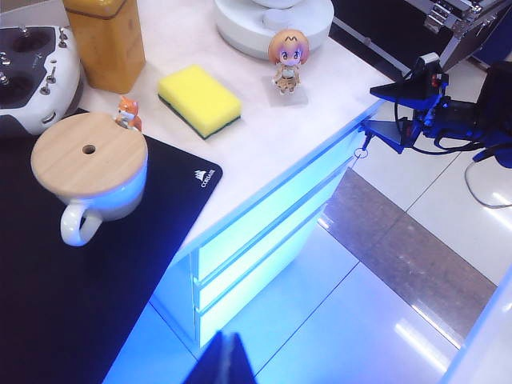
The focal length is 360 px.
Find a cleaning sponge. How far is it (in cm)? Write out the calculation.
Pixel: (198, 99)
Edges: (171, 73), (228, 125)
Span in pixels = sqrt((228 - 171)**2 + (125 - 73)**2) = 77 px
Real span ~ 10.6 cm
Depth = focal length * real span / span in pixels = 360 * 10.6 / 77 = 49.6 cm
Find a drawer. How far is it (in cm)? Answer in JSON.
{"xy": [272, 206], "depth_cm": 55.4}
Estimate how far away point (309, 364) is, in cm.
106.0
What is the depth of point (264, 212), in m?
0.546
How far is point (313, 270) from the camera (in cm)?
122.0
